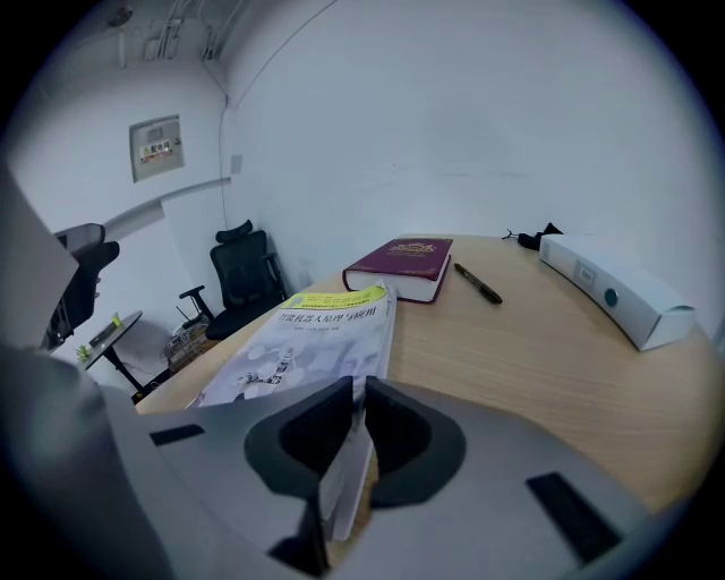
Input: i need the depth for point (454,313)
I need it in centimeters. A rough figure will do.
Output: 21
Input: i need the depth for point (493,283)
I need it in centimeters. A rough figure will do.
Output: 26
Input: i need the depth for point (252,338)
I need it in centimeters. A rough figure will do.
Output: 21
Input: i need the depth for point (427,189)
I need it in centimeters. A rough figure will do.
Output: 57
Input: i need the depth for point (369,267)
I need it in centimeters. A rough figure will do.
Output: 28
